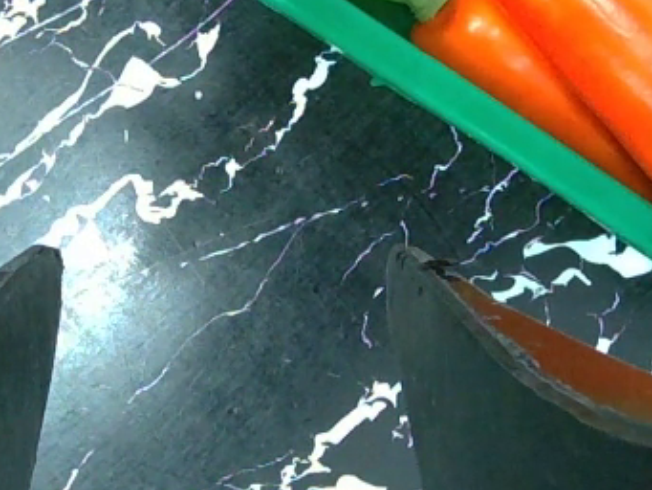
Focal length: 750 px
Distance from the point at (413, 230) to the point at (503, 154)?
Options: 312 millimetres | 146 millimetres | 68 millimetres | 666 millimetres
68 millimetres
What is the depth value of the point at (88, 383)?
Options: 127 millimetres | 273 millimetres | 585 millimetres
273 millimetres
Could you estimate how far the point at (4, 393) is from the camera?
Options: 157 millimetres | 108 millimetres
108 millimetres
distance from camera to the point at (618, 173)?
Options: 118 millimetres | 233 millimetres
233 millimetres
Estimate, in the real 3D scene, the distance from the point at (88, 383) to the point at (218, 138).
Options: 73 millimetres | 52 millimetres | 37 millimetres | 102 millimetres
102 millimetres
How far back from the lens is the point at (413, 230)?
Options: 277 millimetres | 156 millimetres
277 millimetres
Quick one: depth of the point at (503, 154)?
Options: 129 millimetres | 215 millimetres | 78 millimetres | 357 millimetres
215 millimetres
Along the viewing direction, how far away is the point at (218, 138)?
Options: 122 millimetres | 263 millimetres
263 millimetres
